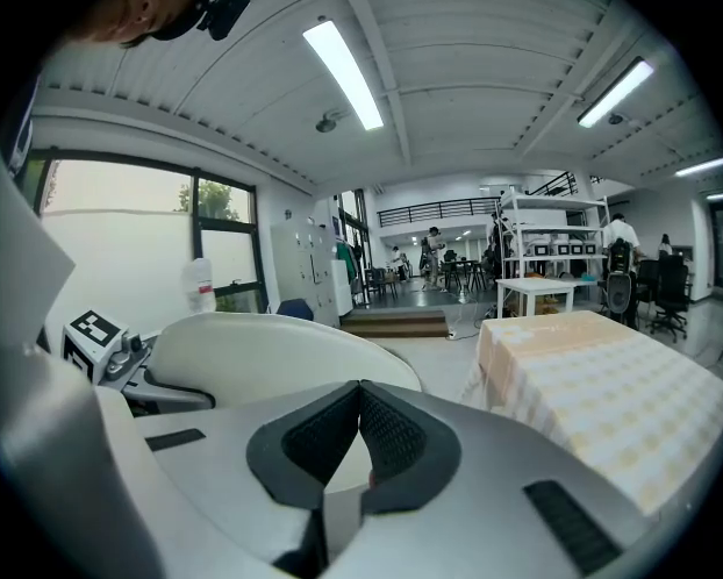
- For the spot at (427,201) and the spot at (309,256), how much farther from the camera is the first?
- The distance from the camera to the spot at (427,201) minus the distance to the spot at (309,256) comes out to 1.72 m.
- Does the camera see the spot at (229,276) at a greater distance than the spot at (494,329)? Reply YES or NO.
- YES
- Which of the spot at (279,138) or the spot at (384,327) is the shorter distance from the camera?
- Of the spot at (279,138) and the spot at (384,327), nearest the camera position is the spot at (279,138).
- Quick one: depth of the spot at (421,195)?
- The spot at (421,195) has a depth from the camera of 4.04 m.
- Checking: how far is the spot at (384,327) from the spot at (421,195)?
- The Euclidean distance from the spot at (384,327) to the spot at (421,195) measures 3.47 m.
- How far does the spot at (494,329) sit from the spot at (279,138)?
- Going straight from the spot at (279,138) to the spot at (494,329) covers 2.76 m.
